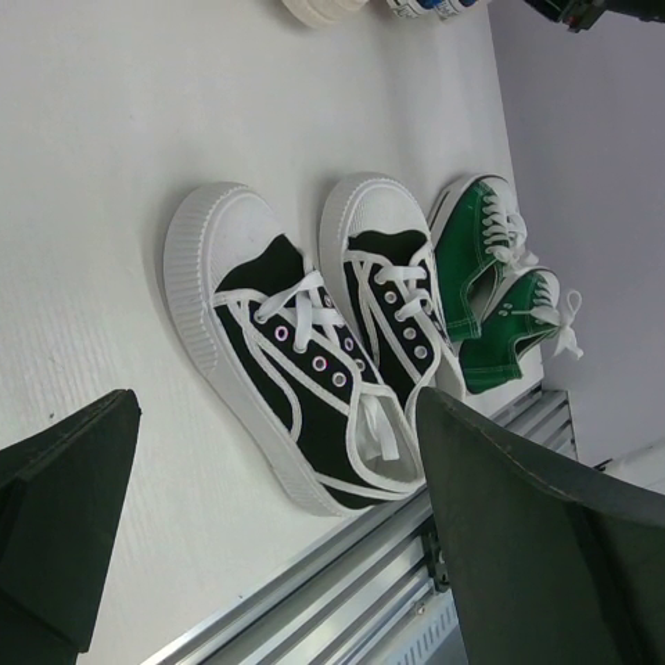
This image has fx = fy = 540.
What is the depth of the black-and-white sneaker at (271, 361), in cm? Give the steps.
Real size ≈ 9.0 cm
Edges: (220, 394), (342, 318)
Size in the image = √((342 − 220)² + (394 − 318)²) = 144 px
Distance from the camera = focal length × real size ÷ size in the image = 540 × 9.0 ÷ 144 = 33.8 cm
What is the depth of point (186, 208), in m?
0.322
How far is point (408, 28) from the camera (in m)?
0.544
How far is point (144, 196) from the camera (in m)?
0.327
